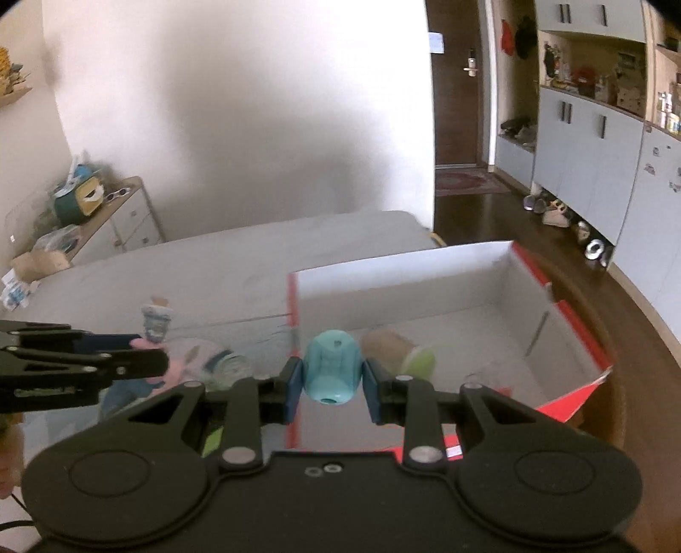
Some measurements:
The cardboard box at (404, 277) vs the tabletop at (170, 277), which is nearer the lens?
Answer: The cardboard box, it seems.
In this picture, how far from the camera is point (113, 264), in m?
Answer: About 0.559 meters from the camera.
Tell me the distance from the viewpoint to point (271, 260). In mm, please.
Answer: Close to 508 millimeters.
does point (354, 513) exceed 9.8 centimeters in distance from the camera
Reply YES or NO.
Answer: NO
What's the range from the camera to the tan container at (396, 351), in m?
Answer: The camera is 0.328 meters from the tan container at (396, 351).
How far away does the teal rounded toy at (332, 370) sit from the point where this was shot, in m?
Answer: The camera is 0.121 meters from the teal rounded toy at (332, 370).
